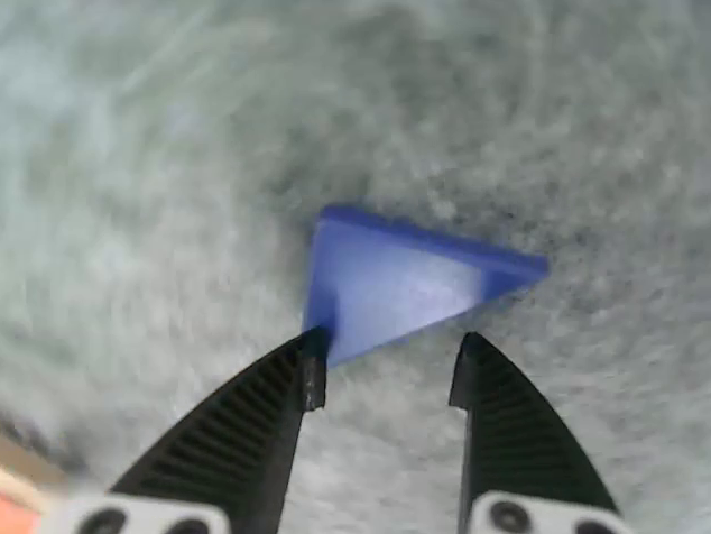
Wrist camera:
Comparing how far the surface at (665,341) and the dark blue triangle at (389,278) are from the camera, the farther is the surface at (665,341).
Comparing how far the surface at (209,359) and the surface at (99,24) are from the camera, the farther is the surface at (209,359).
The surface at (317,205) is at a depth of 11.4 cm.
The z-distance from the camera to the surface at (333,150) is 10.7 cm.
